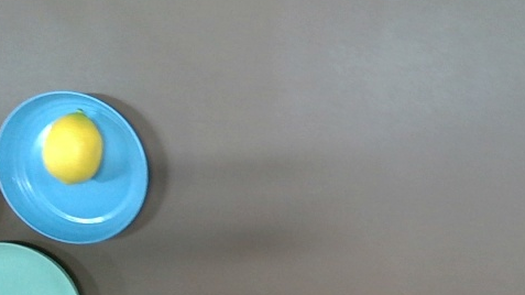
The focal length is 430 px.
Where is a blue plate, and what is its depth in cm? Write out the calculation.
Location: (86, 211)
Edge pixels: (71, 91), (71, 242)
Apparent size = 242 - 91 = 151 px
Actual size ≈ 19.7 cm
Distance from the camera = focal length × actual size / apparent size = 430 × 19.7 / 151 = 56.1 cm
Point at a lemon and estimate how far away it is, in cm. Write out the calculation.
Location: (72, 151)
Edge pixels: (58, 179), (88, 119)
Apparent size = √((88 - 58)² + (179 - 119)²) = 67 px
Actual size ≈ 8.1 cm
Distance from the camera = focal length × actual size / apparent size = 430 × 8.1 / 67 = 52.0 cm
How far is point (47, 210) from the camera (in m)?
0.56
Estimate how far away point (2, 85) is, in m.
0.55
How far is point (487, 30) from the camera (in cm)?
51.4
